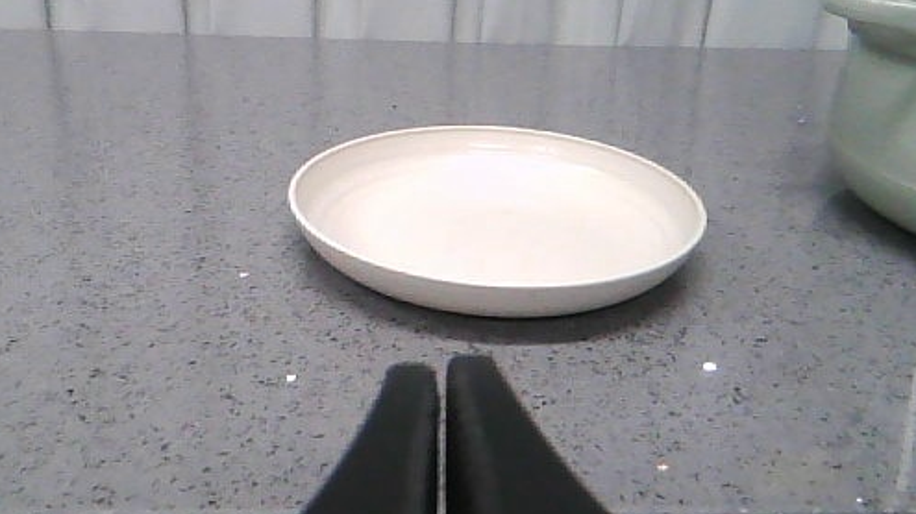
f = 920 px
The cream plate sits 34.7 centimeters from the gripper's fingertips.
